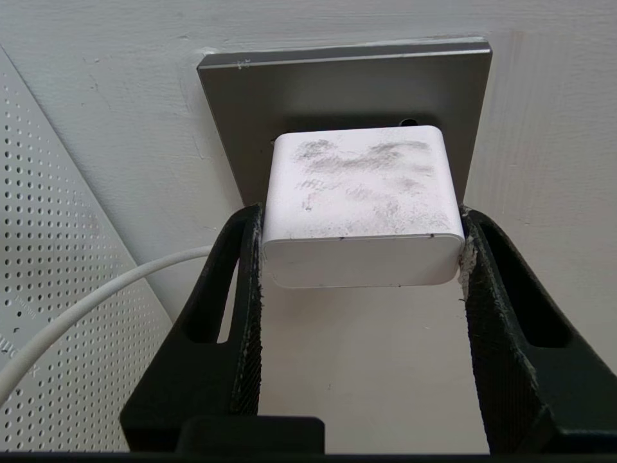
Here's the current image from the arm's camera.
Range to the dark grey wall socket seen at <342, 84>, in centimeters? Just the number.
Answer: 12.7
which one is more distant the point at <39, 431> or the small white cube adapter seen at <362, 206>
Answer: point at <39, 431>
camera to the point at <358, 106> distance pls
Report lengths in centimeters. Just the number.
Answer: 13.2
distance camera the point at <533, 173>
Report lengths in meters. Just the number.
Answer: 0.154
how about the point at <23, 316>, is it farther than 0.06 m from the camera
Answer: Yes
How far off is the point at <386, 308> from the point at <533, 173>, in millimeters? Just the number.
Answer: 111
